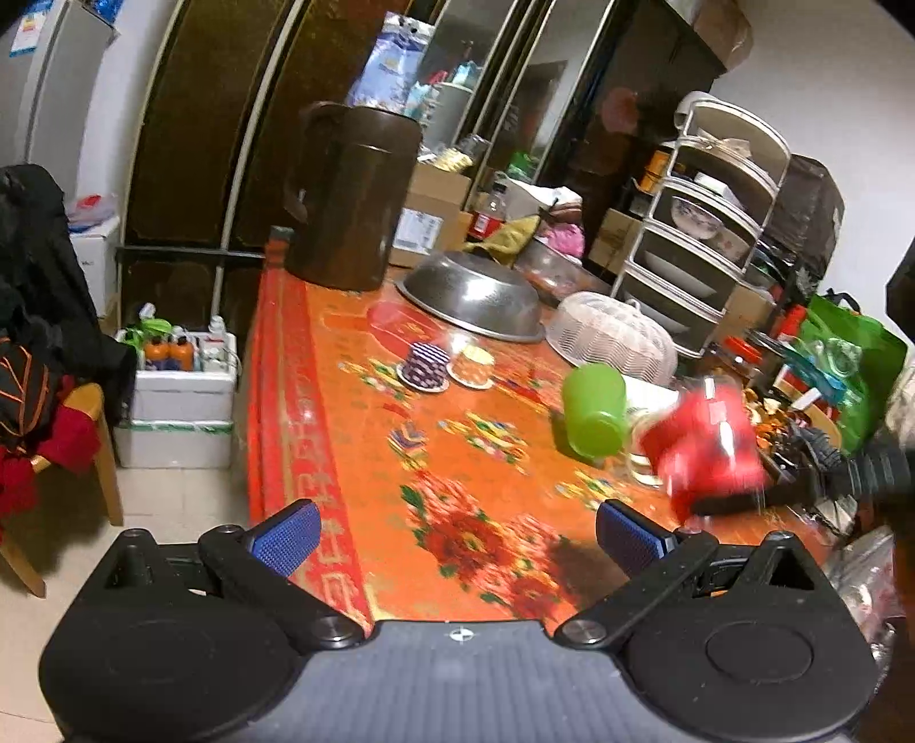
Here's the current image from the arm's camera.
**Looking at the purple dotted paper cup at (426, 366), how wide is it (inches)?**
1.6 in

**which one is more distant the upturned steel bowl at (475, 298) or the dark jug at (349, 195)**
the upturned steel bowl

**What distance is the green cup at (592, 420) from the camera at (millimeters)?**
378 mm

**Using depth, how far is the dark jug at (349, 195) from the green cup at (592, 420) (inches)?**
16.4 in

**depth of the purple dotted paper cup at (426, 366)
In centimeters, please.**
39.9 cm

